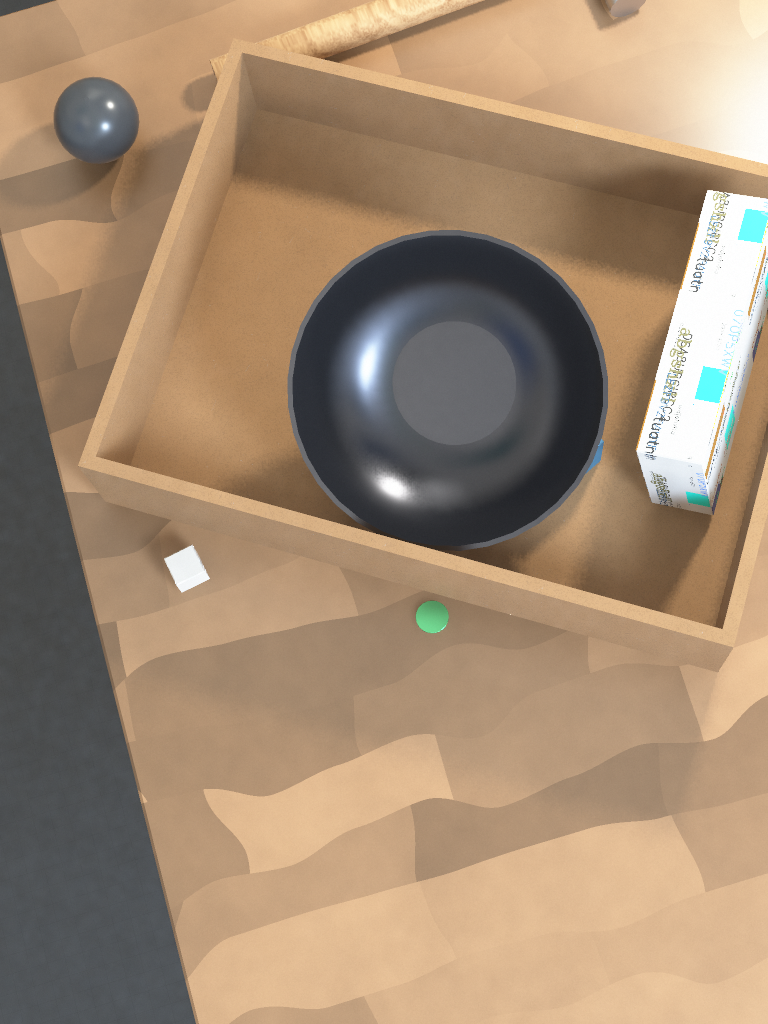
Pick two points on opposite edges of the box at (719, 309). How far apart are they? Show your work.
Real size: about 19.3 cm
Opposite edges: (668, 505), (749, 196)
Apparent size = sqrt((749 - 668)^2 + (505 - 196)^2) = 319 px
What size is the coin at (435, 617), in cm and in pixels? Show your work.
Real size: about 2.0 cm
Opposite edges: (416, 617), (448, 617)
Apparent size = 448 - 416 = 32 px
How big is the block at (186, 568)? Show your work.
Real size: about 2.4 cm
Opposite edges: (178, 551), (195, 585)
Apparent size = sqrt((195 - 178)^2 + (585 - 551)^2) = 38 px
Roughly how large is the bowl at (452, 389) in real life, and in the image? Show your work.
Real size: about 18.7 cm
Opposite edges: (293, 346), (602, 431)
Apparent size = sqrt((602 - 293)^2 + (431 - 346)^2) = 320 px
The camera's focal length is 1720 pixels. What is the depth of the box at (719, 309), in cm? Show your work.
Depth = focal length * real size / apparent size = 1720 * 19.3 / 319 = 104.1 cm
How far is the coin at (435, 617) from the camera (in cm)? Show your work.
Depth = focal length * real size / apparent size = 1720 * 2.0 / 32 = 107.5 cm
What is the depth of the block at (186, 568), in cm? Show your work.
Depth = focal length * real size / apparent size = 1720 * 2.4 / 38 = 108.6 cm
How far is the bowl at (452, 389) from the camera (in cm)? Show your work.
Depth = focal length * real size / apparent size = 1720 * 18.7 / 320 = 100.5 cm
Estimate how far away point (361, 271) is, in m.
1.01
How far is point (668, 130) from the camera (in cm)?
115.3
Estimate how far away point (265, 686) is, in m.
1.06
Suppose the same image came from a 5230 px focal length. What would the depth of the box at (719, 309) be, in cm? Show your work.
Depth = focal length * real size / apparent size = 5230 * 19.3 / 319 = 316.4 cm
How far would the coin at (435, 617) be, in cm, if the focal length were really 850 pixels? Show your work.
Depth = focal length * real size / apparent size = 850 * 2.0 / 32 = 53.1 cm
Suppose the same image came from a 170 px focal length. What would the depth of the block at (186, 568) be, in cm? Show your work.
Depth = focal length * real size / apparent size = 170 * 2.4 / 38 = 10.7 cm
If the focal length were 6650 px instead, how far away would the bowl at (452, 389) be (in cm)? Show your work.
Depth = focal length * real size / apparent size = 6650 * 18.7 / 320 = 388.6 cm
